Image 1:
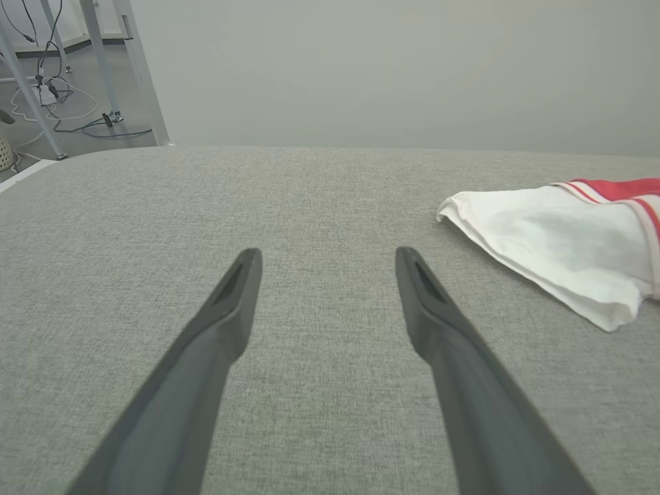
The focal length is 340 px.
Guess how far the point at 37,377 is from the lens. 0.154 m
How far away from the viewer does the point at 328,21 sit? 0.470 m
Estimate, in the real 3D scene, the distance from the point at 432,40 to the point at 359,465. 0.538 m
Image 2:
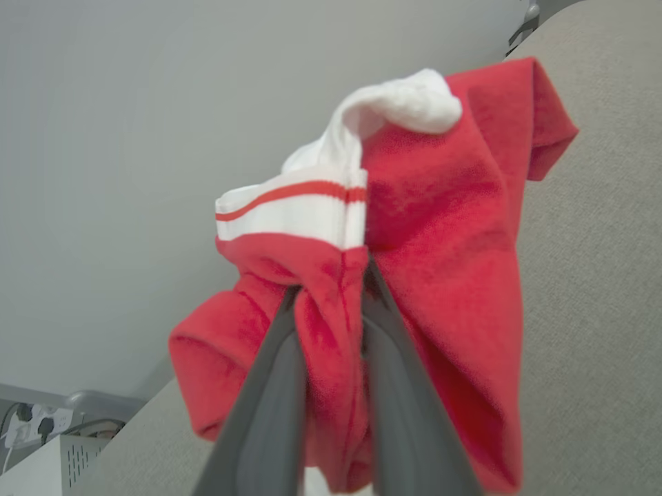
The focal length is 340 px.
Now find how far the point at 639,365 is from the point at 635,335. 0.023 m
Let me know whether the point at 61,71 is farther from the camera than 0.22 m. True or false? true
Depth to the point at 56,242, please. 0.399 m
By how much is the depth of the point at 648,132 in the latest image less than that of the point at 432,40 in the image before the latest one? 0.142 m
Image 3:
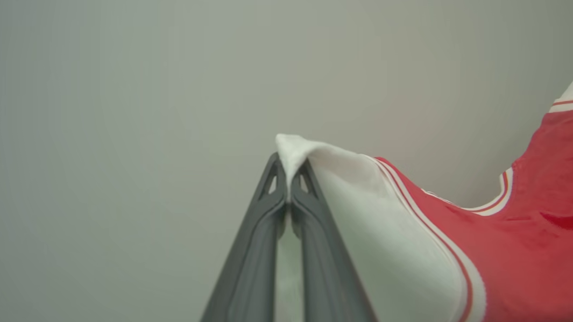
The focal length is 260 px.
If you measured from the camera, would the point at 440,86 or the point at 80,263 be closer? the point at 80,263
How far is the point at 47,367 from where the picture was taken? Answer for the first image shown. 0.158 m
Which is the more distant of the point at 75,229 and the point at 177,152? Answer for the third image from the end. the point at 177,152
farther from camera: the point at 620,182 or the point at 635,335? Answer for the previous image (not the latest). the point at 620,182
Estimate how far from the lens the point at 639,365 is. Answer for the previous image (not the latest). 0.242 m
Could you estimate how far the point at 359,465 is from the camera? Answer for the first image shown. 0.133 m
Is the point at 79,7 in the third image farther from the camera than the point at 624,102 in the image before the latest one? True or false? false
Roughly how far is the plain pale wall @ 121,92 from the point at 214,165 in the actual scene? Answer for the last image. 0.150 m
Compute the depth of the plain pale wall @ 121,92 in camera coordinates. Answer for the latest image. 0.319 m
